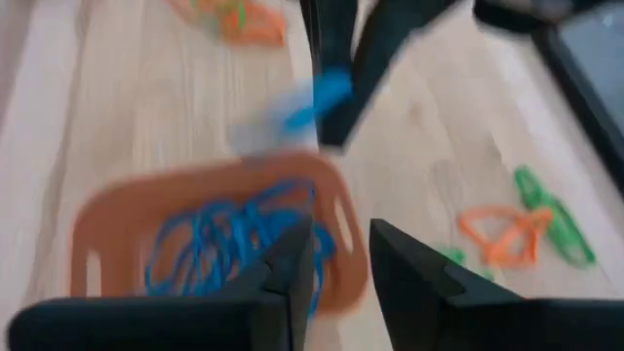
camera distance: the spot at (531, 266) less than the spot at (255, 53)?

Yes

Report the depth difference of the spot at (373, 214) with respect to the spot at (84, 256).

Approx. 0.090 m

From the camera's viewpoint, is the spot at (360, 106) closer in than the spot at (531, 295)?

Yes

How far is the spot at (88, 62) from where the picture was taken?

Approx. 0.276 m

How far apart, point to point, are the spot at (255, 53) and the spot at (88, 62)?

Approx. 0.148 m

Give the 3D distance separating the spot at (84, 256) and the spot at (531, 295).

Approx. 0.312 m

